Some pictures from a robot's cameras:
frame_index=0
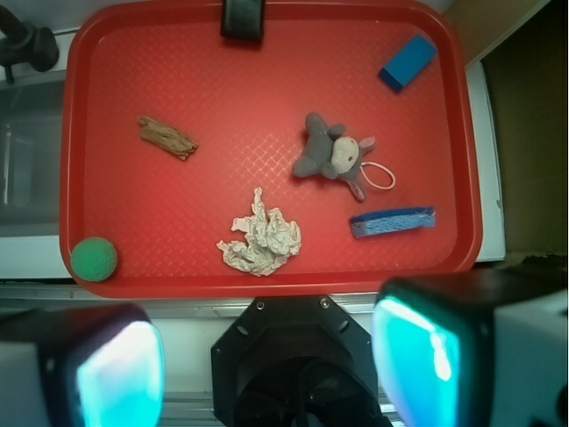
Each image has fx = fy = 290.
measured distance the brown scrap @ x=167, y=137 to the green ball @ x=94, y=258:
12.8 cm
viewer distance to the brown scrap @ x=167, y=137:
27.6 cm
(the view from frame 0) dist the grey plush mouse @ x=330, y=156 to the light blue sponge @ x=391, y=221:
8.3 cm
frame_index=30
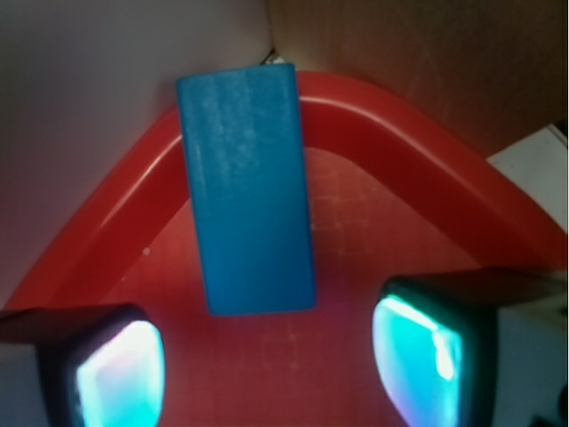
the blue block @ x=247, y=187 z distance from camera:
7.4 cm
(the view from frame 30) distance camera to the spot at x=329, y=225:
8.9 cm
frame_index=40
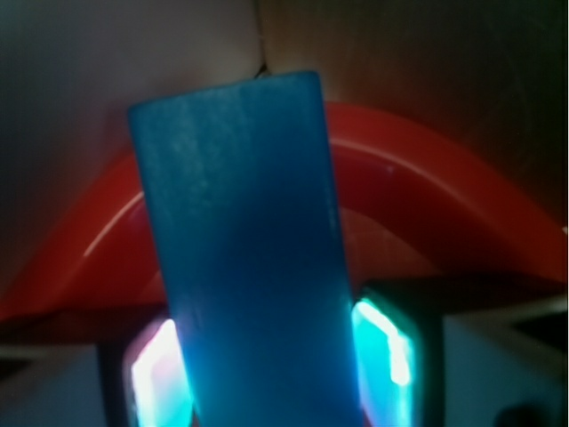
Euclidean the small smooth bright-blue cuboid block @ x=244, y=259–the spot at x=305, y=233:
1.1 cm
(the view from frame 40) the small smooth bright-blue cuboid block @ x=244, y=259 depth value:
5.1 cm
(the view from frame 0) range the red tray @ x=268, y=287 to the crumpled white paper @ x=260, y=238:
4.4 cm
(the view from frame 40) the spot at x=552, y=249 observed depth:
4.7 cm
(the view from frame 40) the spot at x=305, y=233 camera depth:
5.0 cm
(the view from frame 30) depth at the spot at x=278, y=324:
8.6 cm
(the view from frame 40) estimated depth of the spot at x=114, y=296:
6.0 cm
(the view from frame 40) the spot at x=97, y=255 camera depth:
5.3 cm
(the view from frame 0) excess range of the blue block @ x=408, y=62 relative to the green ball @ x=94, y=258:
3.8 cm
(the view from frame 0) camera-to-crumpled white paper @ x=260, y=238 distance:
26.7 cm
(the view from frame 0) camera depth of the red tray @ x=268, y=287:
26.4 cm
